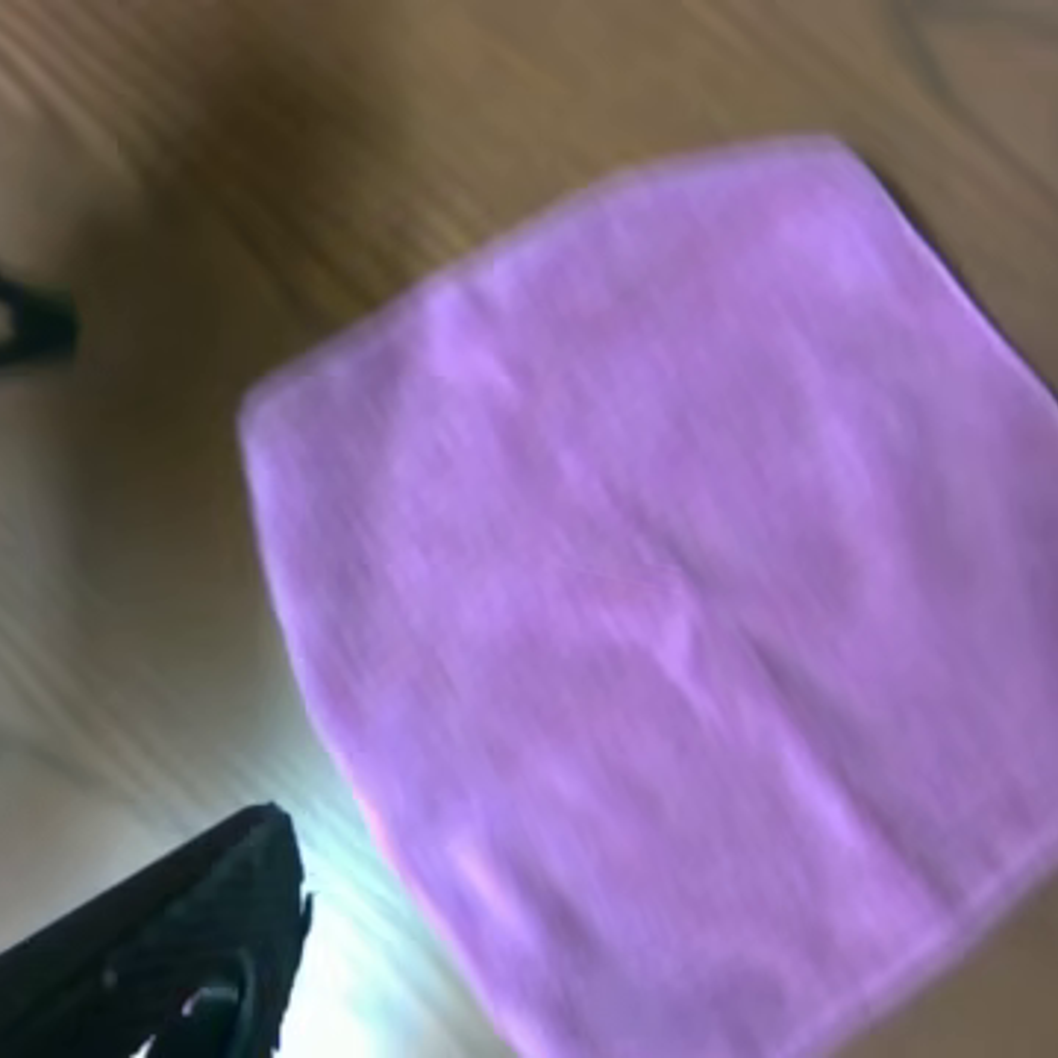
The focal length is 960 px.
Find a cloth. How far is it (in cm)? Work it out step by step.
Pixel: (750, 630)
Edges: (498, 244), (951, 955)
Size in the image = √((951 − 498)² + (955 − 244)²) = 843 px
Actual size ≈ 31.4 cm
Depth = focal length × actual size / size in the image = 960 × 31.4 / 843 = 35.8 cm
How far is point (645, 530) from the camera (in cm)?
35.9
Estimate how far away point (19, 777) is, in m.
0.351
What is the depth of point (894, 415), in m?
0.363
